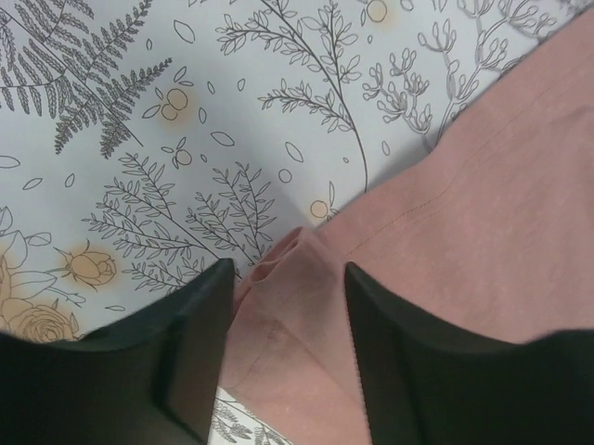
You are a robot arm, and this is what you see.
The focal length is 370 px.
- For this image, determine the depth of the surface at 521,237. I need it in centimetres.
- 18.6 centimeters
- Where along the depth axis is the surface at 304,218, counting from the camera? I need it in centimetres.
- 16.9 centimeters
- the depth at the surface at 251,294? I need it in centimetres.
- 16.0 centimeters
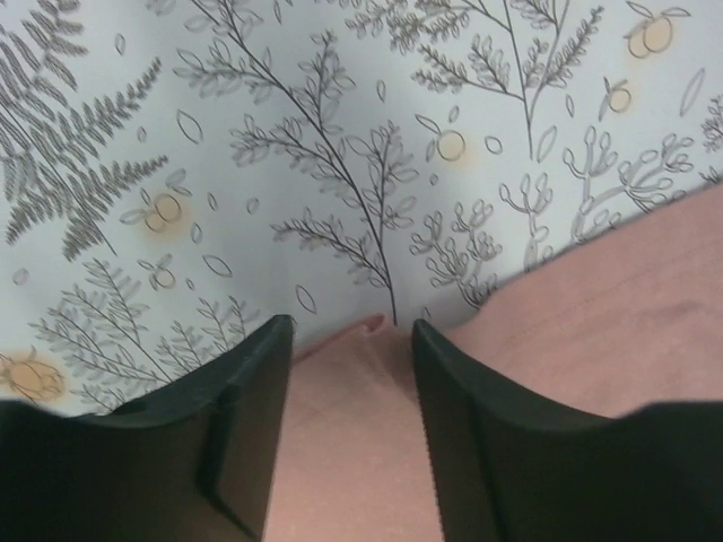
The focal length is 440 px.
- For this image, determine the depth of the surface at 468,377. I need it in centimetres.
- 9.2 centimeters
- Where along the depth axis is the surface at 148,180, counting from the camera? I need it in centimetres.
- 14.2 centimeters
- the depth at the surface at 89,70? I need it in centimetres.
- 13.2 centimeters
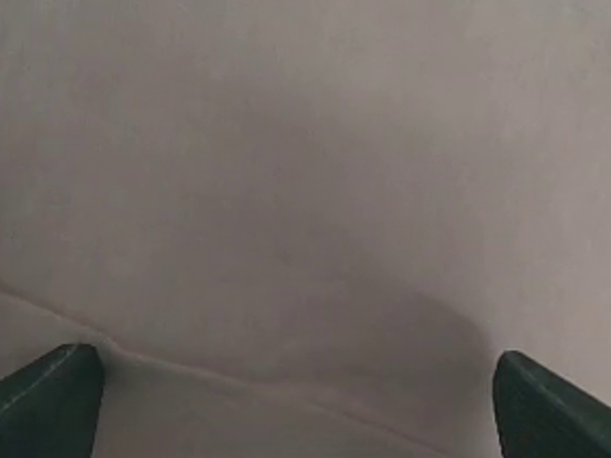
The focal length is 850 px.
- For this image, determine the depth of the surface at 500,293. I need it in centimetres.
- 16.0 centimeters
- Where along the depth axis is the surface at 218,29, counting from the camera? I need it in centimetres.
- 14.2 centimeters
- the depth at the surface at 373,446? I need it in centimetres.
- 16.6 centimeters
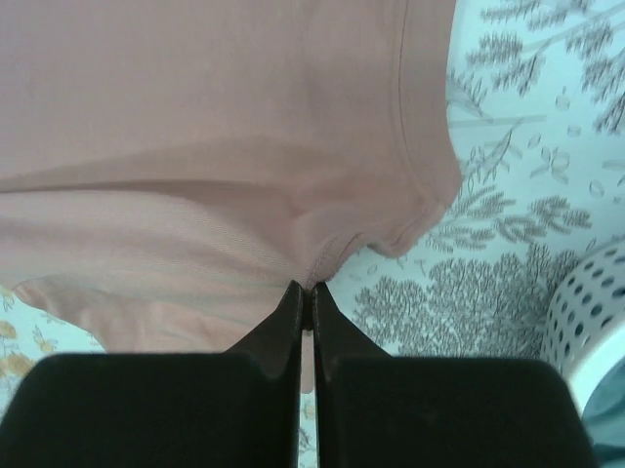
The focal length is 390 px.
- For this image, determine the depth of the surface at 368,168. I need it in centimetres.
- 21.1 centimeters
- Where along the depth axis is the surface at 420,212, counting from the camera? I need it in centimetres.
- 21.5 centimeters
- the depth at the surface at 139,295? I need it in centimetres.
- 25.7 centimeters
